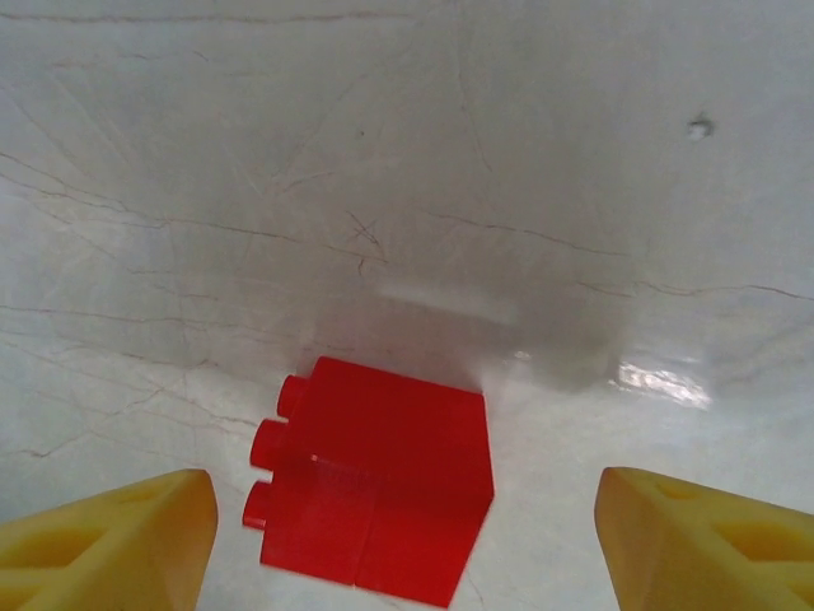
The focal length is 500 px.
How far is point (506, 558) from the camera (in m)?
0.134
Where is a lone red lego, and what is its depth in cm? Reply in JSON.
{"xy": [377, 498], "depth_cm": 8.7}
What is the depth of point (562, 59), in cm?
8.6
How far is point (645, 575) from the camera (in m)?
0.075
